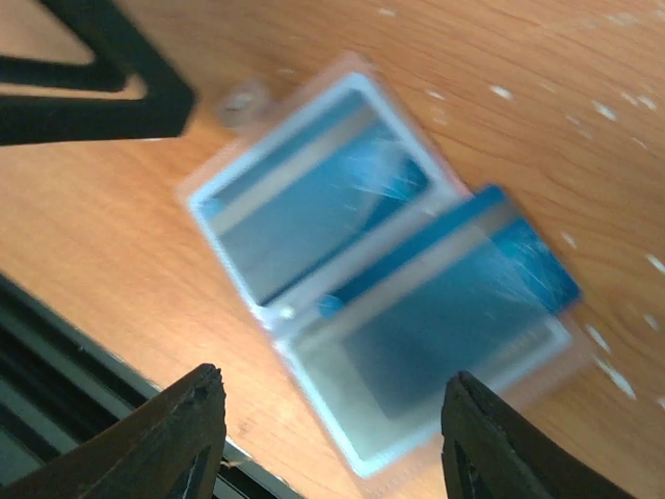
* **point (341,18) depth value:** 7.3 inches
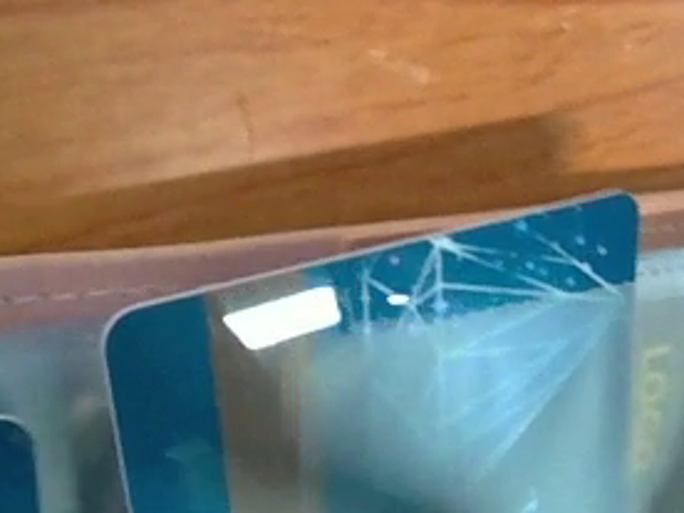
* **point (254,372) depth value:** 3.1 inches
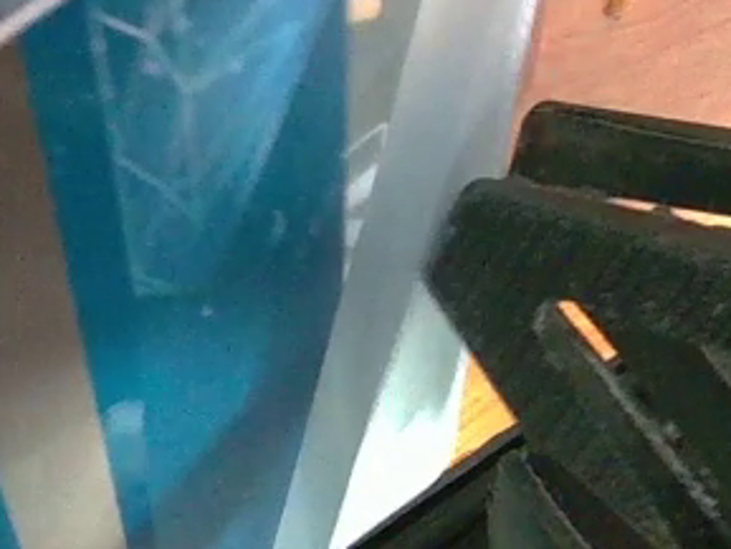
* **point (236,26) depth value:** 2.8 inches
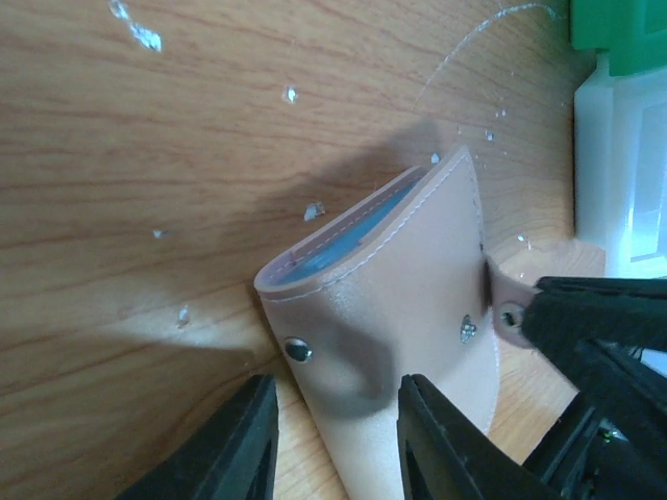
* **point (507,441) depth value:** 9.1 inches
